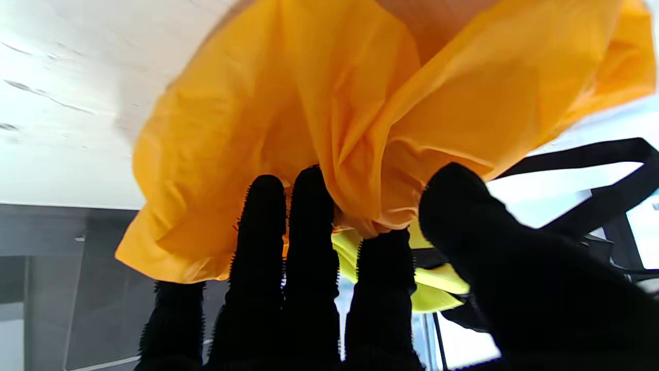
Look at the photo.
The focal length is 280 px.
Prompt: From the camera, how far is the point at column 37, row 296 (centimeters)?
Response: around 36.7 cm

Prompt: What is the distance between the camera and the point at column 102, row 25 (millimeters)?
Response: around 119 mm

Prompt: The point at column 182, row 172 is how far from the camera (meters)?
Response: around 0.147 m

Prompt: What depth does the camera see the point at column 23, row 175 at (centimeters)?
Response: around 27.1 cm

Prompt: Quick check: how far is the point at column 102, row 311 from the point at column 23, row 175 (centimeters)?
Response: around 23.3 cm

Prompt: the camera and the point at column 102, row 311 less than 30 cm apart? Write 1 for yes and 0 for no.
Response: 0

